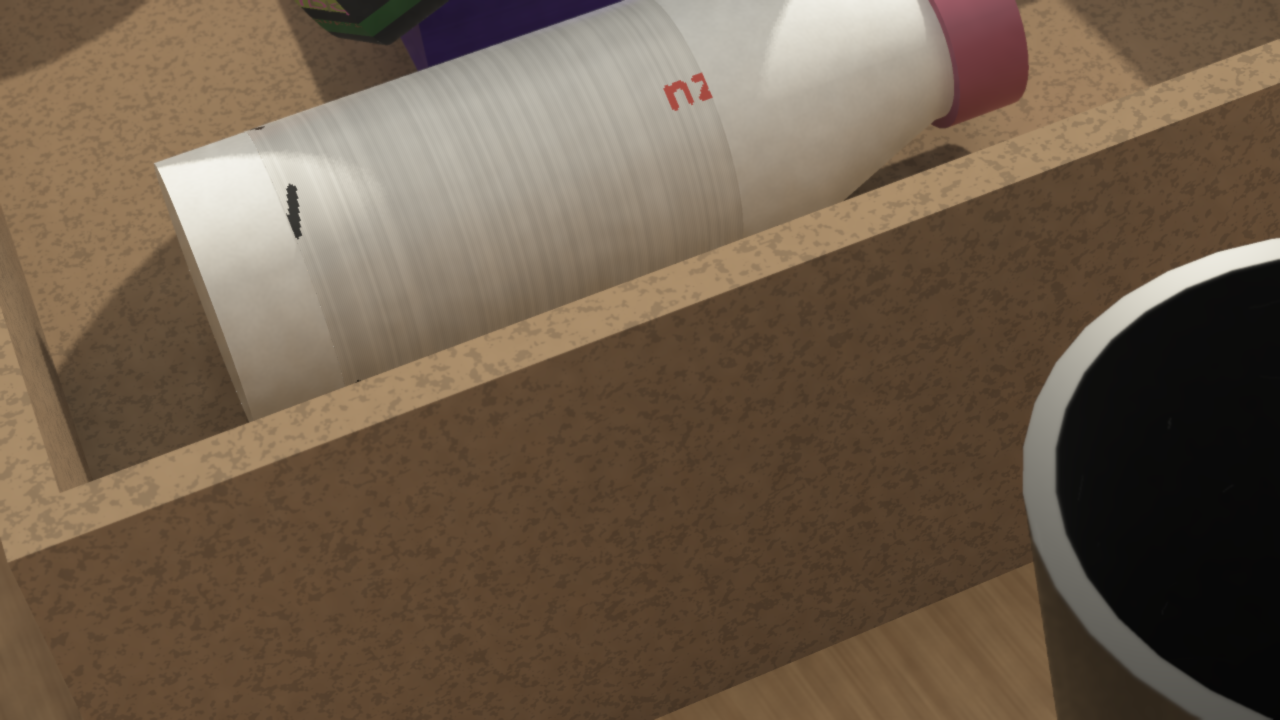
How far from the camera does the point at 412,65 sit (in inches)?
17.10

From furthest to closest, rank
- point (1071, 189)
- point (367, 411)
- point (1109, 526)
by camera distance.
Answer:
point (1071, 189)
point (367, 411)
point (1109, 526)

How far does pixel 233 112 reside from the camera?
1.411 feet

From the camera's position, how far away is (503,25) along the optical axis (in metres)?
0.415

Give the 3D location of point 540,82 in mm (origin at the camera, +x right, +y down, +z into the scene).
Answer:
(-16, -43, 349)

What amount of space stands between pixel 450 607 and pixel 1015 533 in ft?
0.289

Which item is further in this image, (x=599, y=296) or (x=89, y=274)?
(x=89, y=274)

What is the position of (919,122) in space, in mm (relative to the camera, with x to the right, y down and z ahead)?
(47, -40, 373)

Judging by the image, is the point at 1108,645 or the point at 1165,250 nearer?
the point at 1108,645

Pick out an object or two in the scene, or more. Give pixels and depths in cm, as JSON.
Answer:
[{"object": "bottle", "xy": [557, 171], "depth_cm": 34.5}]

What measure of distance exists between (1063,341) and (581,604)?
0.074 meters

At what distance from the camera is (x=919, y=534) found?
0.317m

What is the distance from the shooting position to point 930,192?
280 mm

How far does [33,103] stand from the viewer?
44.0 centimetres

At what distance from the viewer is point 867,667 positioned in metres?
0.322

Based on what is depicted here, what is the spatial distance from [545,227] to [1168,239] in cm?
9.7

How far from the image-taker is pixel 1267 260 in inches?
8.99

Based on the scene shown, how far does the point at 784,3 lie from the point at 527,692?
0.401 feet
